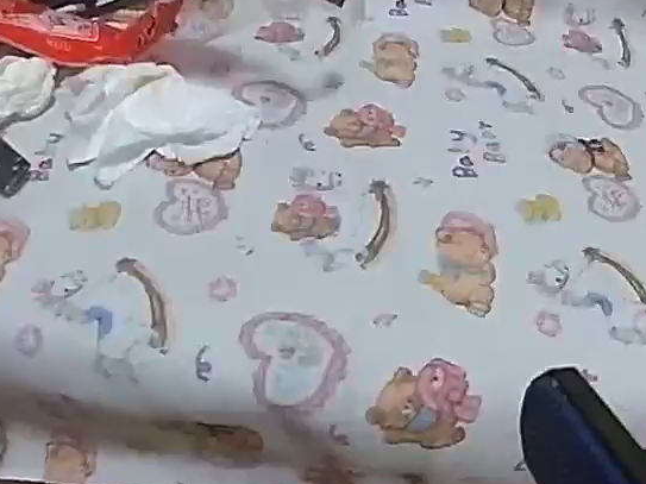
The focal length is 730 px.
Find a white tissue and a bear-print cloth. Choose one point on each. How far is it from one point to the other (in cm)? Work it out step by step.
White tissue: pixel (125, 112), depth ~ 28.4 cm
Bear-print cloth: pixel (508, 165), depth ~ 28.0 cm
Offset across the image ~ 15.6 cm
Depth offset = 28.4 - 28.0 = 0.4 cm
Straight-line distance = sqrt(offset across the image**2 + depth offset**2) = sqrt(15.6**2 + 0.4**2) = 15.6 cm
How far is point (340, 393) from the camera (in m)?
0.205
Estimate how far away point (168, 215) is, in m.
0.260
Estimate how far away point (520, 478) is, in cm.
20.5
